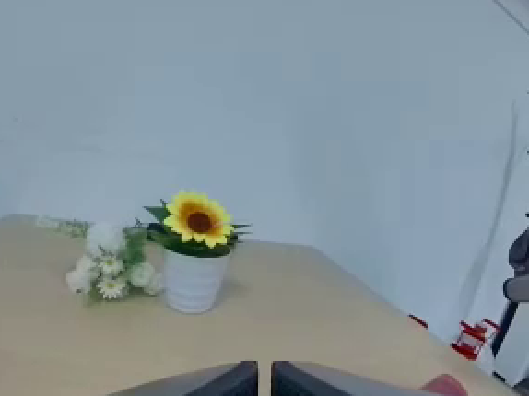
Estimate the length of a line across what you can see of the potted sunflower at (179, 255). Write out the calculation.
Actual size ≈ 15.9 cm
Opposite edges: (164, 293), (205, 196)
Size in the image = √((205 - 164)² + (293 - 196)²) = 105 px
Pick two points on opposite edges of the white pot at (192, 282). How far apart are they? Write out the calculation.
Actual size ≈ 8.2 cm
Opposite edges: (165, 281), (220, 284)
Size in the image = √((220 - 165)² + (284 - 281)²) = 55 px
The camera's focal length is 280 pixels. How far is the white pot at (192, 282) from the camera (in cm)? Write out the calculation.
Distance from the camera = focal length · actual size / size in the image = 280 · 8.2 / 55 = 41.7 cm
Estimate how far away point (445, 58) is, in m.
0.946
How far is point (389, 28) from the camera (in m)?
0.860
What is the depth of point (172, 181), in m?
0.821
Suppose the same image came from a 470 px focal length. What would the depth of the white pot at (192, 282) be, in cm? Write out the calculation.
Distance from the camera = focal length · actual size / size in the image = 470 · 8.2 / 55 = 70.1 cm
